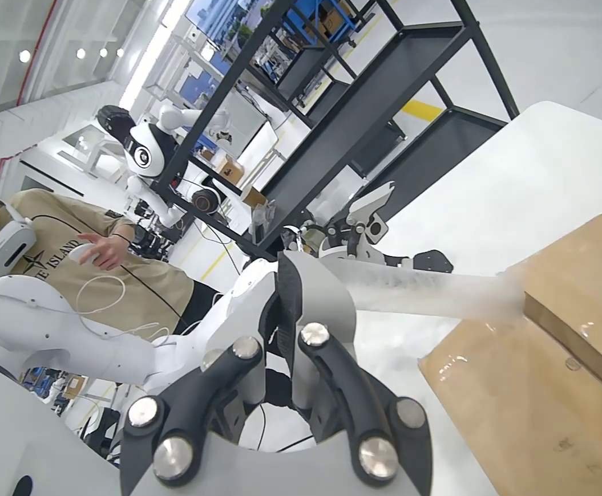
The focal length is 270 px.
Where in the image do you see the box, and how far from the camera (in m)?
(560, 414), 0.205 m

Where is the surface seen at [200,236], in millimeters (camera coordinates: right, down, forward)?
(-1201, -96, 3191)

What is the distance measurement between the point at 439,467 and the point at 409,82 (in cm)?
76.5

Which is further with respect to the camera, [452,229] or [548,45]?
[548,45]

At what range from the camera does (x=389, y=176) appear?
1.088 m

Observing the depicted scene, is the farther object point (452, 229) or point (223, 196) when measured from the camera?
point (223, 196)

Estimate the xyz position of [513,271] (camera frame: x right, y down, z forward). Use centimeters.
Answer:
(22.0, 2.6, 28.5)

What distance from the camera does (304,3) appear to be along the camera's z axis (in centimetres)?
302.4

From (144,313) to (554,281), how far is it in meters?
0.865

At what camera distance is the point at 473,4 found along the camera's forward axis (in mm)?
1750

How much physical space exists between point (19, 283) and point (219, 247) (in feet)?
7.594

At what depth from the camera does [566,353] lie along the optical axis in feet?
0.743

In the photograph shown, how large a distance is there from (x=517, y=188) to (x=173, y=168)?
726 millimetres

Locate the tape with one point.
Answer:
[423,293]

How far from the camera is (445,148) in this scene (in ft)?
3.012

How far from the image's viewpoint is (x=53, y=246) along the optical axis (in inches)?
26.78

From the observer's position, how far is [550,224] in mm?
424

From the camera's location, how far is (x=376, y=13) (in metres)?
3.012

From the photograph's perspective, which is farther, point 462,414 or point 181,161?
point 181,161
